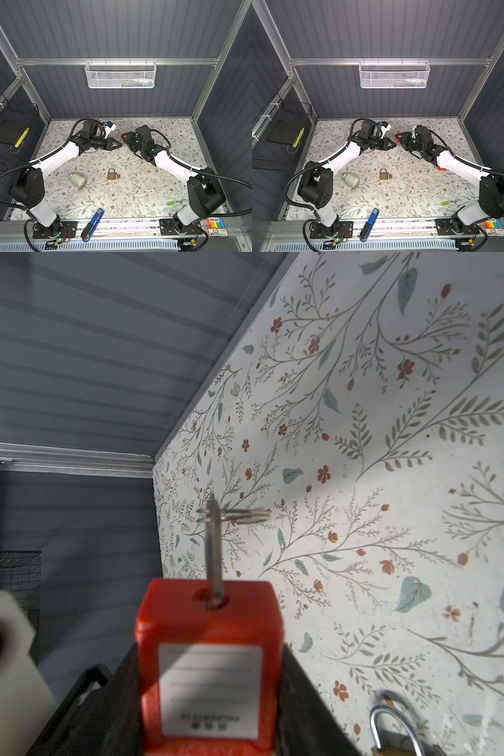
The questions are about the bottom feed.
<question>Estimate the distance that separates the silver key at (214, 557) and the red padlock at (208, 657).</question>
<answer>The distance from the silver key at (214, 557) to the red padlock at (208, 657) is 2.4 cm.</answer>
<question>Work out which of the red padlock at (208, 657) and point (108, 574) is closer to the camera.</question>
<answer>For the red padlock at (208, 657) versus point (108, 574), closer to the camera is the red padlock at (208, 657).</answer>
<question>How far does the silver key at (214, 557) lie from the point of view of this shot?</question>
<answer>The range from the camera to the silver key at (214, 557) is 7.8 cm.</answer>
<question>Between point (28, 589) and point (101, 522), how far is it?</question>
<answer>A straight line from point (101, 522) to point (28, 589) would be 20.6 cm long.</answer>
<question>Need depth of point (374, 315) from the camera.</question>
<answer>The distance between the lens and point (374, 315) is 26.6 cm.</answer>
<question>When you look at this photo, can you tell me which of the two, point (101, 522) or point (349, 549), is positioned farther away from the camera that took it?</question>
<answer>Of the pair point (101, 522) and point (349, 549), the one farther out is point (101, 522).</answer>
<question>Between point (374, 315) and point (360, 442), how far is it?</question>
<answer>The actual distance between point (360, 442) and point (374, 315) is close to 10.5 cm.</answer>
